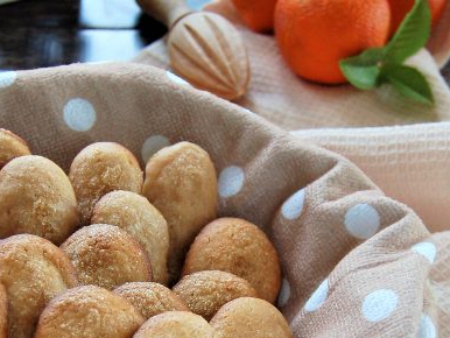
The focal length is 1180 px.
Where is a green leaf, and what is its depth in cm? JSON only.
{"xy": [408, 82], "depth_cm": 80.7}
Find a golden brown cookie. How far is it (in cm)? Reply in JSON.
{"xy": [28, 295], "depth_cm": 49.7}
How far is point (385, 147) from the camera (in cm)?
67.2
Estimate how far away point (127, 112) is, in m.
0.636
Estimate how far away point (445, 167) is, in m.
0.668
